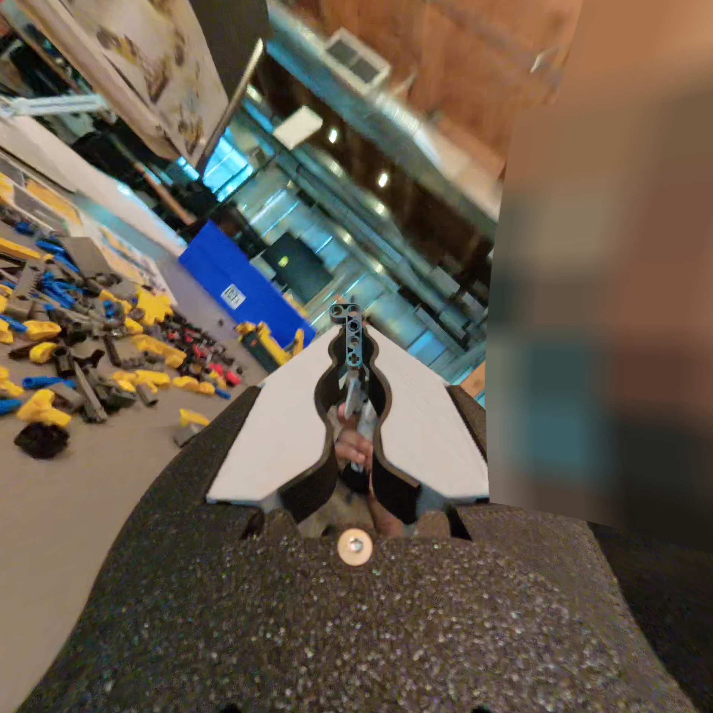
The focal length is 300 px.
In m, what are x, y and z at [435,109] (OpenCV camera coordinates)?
(0.867, -2.702, 3.270)

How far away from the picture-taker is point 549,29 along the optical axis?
82.61 inches

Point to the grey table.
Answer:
(96, 521)

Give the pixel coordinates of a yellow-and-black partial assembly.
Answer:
(266, 343)

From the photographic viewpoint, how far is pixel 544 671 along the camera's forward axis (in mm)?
39

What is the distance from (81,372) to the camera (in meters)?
0.164

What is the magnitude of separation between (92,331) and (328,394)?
7.83 inches

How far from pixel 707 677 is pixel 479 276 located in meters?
4.854

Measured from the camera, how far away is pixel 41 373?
5.88 inches

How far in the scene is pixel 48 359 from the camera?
0.510ft

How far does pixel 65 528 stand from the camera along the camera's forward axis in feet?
0.356

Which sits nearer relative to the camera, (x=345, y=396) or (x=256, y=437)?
(x=256, y=437)

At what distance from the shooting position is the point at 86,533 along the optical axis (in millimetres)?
113

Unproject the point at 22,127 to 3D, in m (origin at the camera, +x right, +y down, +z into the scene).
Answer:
(-0.478, -0.328, 0.428)

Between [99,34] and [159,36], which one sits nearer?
[99,34]

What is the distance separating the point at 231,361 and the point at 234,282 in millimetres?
281

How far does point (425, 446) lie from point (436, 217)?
4.819 m

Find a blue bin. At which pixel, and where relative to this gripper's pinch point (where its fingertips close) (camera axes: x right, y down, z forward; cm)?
(239, 281), offset (-23.1, -13.3, 43.8)

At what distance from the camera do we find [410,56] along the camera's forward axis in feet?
9.644

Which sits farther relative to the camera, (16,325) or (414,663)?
(16,325)
